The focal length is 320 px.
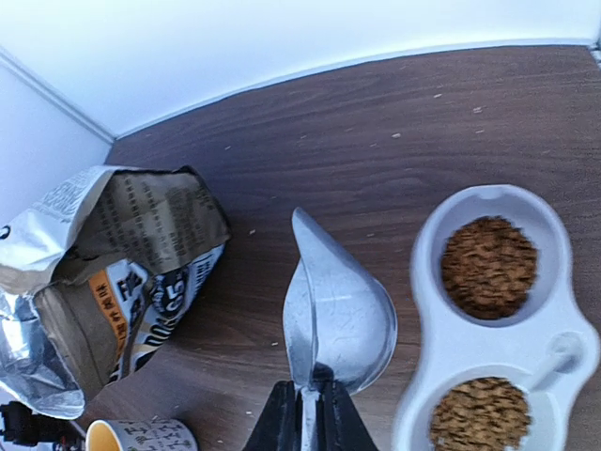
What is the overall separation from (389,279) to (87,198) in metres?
0.301

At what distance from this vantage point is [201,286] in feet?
1.383

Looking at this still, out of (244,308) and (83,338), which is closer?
(83,338)

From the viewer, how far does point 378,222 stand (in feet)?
1.145

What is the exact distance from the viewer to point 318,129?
1.460 feet

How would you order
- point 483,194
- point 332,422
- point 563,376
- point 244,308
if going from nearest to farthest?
point 332,422, point 563,376, point 483,194, point 244,308

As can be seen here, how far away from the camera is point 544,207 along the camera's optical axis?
22.5 cm

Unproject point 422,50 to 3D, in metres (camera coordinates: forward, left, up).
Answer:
(0.428, -0.184, 0.273)

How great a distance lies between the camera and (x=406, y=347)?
0.929 ft

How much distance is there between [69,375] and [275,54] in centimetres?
54.7

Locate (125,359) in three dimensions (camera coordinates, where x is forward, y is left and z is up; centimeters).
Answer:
(27.7, 18.9, -14.3)

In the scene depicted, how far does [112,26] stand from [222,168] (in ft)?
1.244

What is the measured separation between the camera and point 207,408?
34.3 centimetres

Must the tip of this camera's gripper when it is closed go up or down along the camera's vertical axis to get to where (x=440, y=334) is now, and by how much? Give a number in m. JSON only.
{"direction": "down", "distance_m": 0.033}

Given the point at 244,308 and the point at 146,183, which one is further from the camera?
the point at 244,308

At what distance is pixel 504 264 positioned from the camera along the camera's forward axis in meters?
0.252

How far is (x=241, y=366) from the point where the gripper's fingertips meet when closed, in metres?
0.291

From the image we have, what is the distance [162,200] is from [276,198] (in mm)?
160

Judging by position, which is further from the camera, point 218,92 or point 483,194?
point 218,92

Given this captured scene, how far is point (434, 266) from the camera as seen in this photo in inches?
10.40

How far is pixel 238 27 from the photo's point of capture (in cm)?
46.2

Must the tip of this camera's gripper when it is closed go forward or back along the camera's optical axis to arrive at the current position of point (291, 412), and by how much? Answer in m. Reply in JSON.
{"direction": "back", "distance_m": 0.021}

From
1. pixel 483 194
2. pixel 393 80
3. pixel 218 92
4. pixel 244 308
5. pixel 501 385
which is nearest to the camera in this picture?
pixel 501 385

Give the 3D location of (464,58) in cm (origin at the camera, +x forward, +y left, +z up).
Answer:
(38.7, -23.5, 24.3)

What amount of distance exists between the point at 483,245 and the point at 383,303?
22.1cm

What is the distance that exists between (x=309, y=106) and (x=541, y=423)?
1.623 feet

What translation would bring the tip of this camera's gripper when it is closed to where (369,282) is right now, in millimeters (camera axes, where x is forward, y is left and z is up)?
(9, -19, 36)
